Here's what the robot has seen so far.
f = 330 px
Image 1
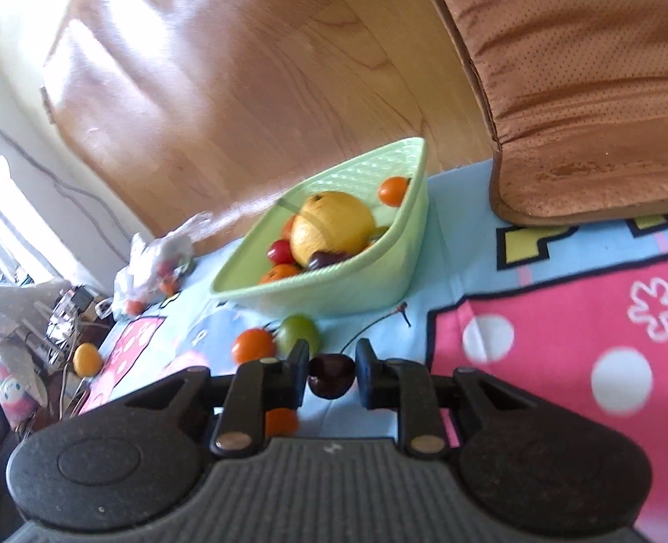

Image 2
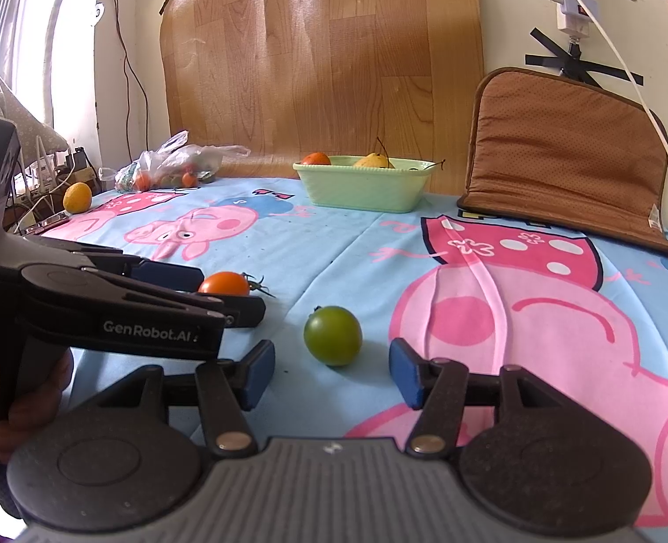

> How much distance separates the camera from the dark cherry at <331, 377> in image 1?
13.2 cm
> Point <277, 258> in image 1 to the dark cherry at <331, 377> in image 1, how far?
15.2 cm
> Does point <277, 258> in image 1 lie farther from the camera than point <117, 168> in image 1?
no
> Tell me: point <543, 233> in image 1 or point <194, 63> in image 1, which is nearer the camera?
point <543, 233> in image 1
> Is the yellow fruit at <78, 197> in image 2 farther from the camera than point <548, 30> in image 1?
yes
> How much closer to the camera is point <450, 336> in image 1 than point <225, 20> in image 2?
37.7 cm
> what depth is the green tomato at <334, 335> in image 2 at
15.0 cm
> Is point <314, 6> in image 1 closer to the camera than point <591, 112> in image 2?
yes
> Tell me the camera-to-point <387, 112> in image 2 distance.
52.1 cm
